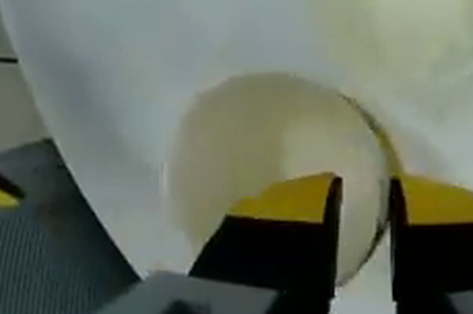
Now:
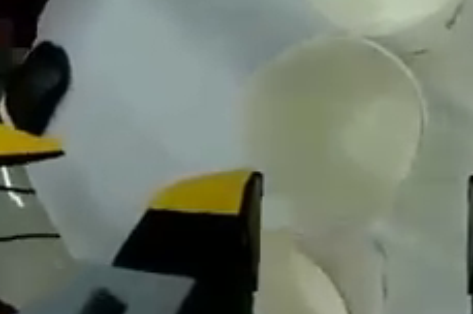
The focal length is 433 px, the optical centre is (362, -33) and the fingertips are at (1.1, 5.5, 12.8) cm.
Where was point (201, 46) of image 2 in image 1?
out of view
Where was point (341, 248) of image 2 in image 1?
[397, 112]
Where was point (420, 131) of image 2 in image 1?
out of view
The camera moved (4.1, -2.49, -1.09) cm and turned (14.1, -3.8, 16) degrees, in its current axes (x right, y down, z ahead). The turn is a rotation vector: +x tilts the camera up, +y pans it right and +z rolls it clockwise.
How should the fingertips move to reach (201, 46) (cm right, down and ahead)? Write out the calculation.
Match in image 1: out of view, so can't triangulate
Depth ≈ 28.3 cm
Right of the camera ≈ -11.2 cm
Down from the camera ≈ 5.5 cm
Offset = (right, down, depth) - fingertips = (-11.2, 5.5, 28.3) - (1.1, 5.5, 12.8) = (-12.3, 0.0, 15.5) cm
Between the fingers? no
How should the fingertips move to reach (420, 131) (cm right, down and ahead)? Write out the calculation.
Match in image 1: out of view, so can't triangulate
Depth ≈ 14.6 cm
Right of the camera ≈ 2.1 cm
Down from the camera ≈ 5.8 cm
Offset = (right, down, depth) - fingertips = (2.1, 5.8, 14.6) - (1.1, 5.5, 12.8) = (1.0, 0.3, 1.8) cm
Between the fingers? no
